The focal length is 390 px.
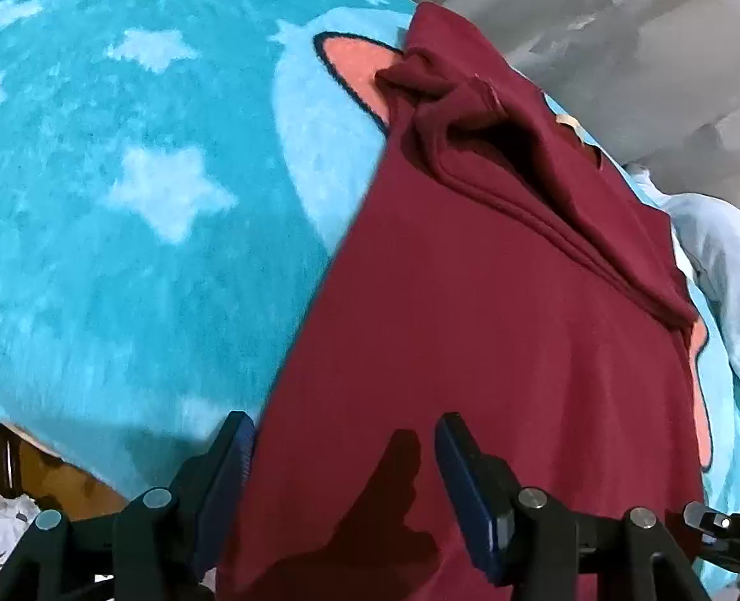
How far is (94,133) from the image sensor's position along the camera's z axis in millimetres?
134

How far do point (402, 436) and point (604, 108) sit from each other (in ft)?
1.82

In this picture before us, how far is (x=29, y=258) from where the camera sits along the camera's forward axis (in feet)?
0.34

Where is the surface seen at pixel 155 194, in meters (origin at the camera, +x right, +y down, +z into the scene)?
(-0.086, -0.044, 0.138)

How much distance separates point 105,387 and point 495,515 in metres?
0.12

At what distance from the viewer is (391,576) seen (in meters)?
0.11

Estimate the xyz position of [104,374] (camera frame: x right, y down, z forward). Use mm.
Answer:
(-86, 23, 105)

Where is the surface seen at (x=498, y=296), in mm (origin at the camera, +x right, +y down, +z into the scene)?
(64, -2, 187)

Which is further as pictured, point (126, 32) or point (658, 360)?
point (658, 360)

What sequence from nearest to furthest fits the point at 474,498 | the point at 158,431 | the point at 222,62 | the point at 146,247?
the point at 474,498 → the point at 158,431 → the point at 146,247 → the point at 222,62

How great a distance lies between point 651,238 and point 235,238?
0.42 meters

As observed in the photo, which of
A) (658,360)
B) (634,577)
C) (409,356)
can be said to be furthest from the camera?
(658,360)

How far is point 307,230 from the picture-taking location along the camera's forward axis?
164 mm

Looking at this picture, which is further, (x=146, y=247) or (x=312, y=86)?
(x=312, y=86)

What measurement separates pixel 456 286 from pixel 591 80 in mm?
469

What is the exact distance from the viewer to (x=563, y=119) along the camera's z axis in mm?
377

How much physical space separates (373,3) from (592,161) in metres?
0.29

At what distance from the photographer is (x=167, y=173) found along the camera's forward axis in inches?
5.67

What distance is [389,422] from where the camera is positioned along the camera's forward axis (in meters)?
0.14

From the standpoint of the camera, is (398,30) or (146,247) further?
(398,30)

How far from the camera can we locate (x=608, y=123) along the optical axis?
0.46 metres

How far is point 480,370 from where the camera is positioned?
0.16 m
